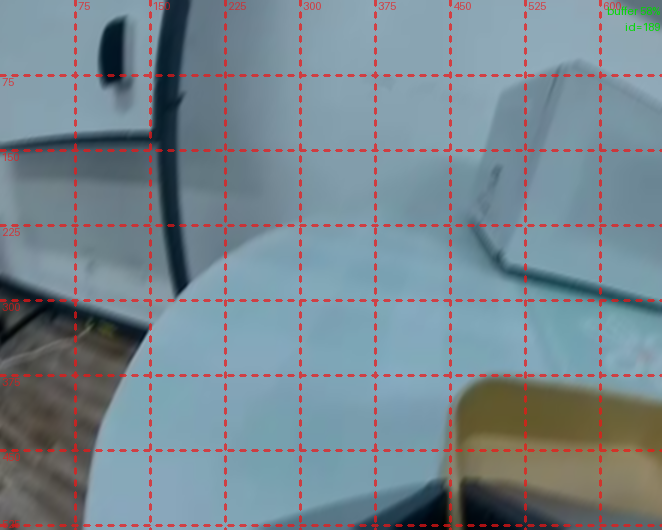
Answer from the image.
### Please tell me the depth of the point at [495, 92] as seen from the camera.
60 centimeters

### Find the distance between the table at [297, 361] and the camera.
20 centimeters

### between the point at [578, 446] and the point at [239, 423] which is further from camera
the point at [239, 423]

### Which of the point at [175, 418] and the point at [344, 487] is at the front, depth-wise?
the point at [344, 487]

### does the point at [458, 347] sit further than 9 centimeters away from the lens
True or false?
true

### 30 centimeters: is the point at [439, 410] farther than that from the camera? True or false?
false

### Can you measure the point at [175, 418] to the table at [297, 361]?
8 centimeters

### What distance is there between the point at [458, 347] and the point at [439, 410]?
7 centimeters

